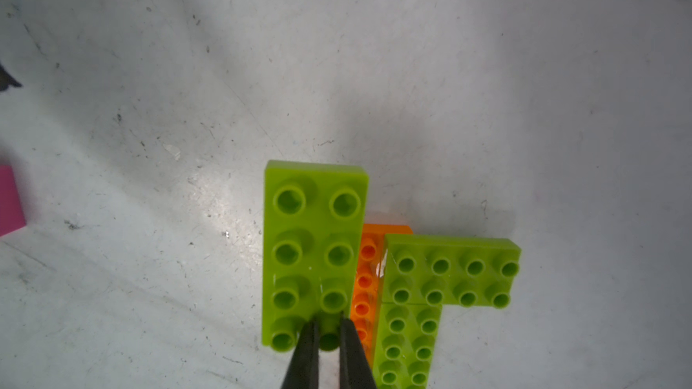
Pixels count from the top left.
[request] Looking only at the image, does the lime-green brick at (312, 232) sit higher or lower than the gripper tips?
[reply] In the image, the lime-green brick at (312, 232) appears higher than the gripper tips.
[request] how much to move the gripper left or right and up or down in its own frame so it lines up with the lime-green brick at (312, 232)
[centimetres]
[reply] The sideways and vertical offset from the gripper's axis to the lime-green brick at (312, 232) is 0.6 centimeters to the left and 3.7 centimeters up.
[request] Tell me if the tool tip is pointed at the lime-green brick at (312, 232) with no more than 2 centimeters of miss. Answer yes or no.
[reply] No
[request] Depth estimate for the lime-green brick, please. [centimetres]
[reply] The lime-green brick is at a depth of 8.7 centimeters.
